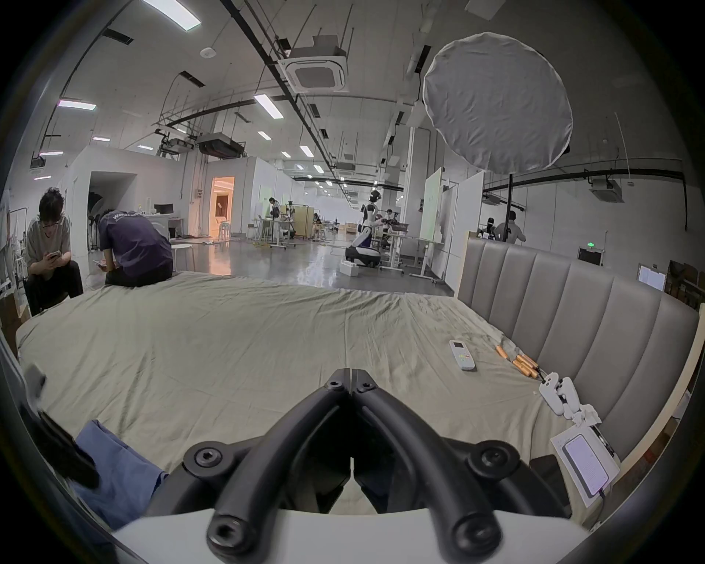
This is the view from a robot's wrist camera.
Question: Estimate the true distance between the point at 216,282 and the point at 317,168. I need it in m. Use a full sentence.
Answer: Between the point at 216,282 and the point at 317,168, the distance is 7.57 m.

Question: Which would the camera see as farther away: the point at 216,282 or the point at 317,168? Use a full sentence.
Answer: Of the point at 216,282 and the point at 317,168, the one with the larger depth is the point at 317,168.

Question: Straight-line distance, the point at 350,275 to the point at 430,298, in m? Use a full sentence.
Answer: The real-world distance between the point at 350,275 and the point at 430,298 is approximately 2.32 m.

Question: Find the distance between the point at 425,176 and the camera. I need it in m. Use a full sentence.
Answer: The distance between the camera and the point at 425,176 comes out to 5.37 m.

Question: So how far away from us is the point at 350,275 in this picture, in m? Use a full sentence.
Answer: Relative to the camera, the point at 350,275 sits at a depth of 3.32 m.

